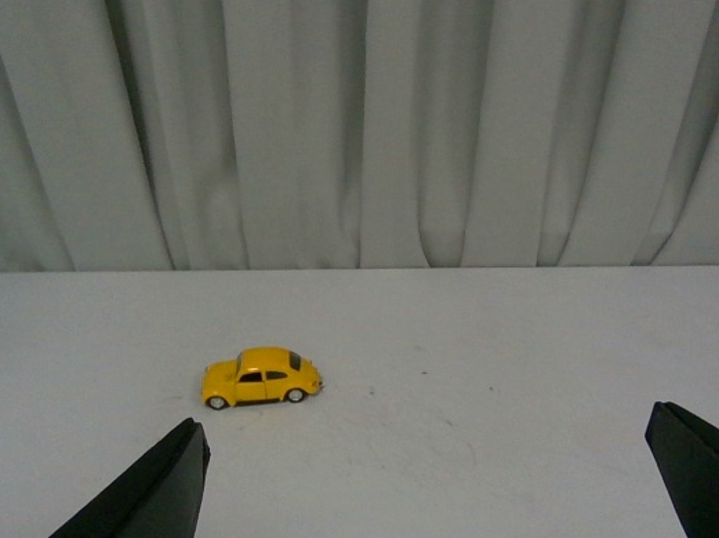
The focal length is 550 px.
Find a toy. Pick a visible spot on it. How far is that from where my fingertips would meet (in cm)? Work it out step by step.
Where the fingertips would meet: pixel (402, 422), depth ~ 10.0 cm
Toy: pixel (265, 374), depth ~ 44.4 cm
Forward = object depth - fingertip depth = 44.4 - 10.0 = 34.4 cm
Right of the fingertips ~ -8.3 cm
Down from the fingertips ~ 3.8 cm
Distance = sqrt(forward**2 + right**2 + down**2) = sqrt(34.4**2 + (-8.3)**2 + 3.8**2) = 35.6 cm
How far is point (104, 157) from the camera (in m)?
0.581
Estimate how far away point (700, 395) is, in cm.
49.8
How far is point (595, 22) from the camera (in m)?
0.522
